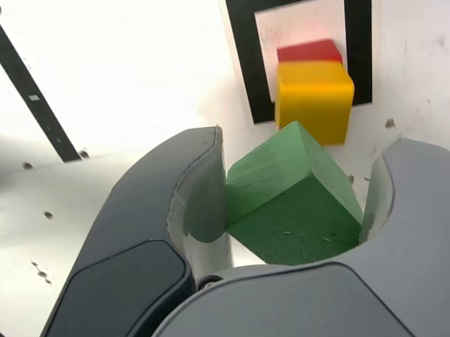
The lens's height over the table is 259 mm.
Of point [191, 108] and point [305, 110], point [191, 108] is lower.
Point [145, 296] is 222 mm above the table.
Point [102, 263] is 214 mm above the table.
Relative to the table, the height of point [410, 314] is 228 mm.
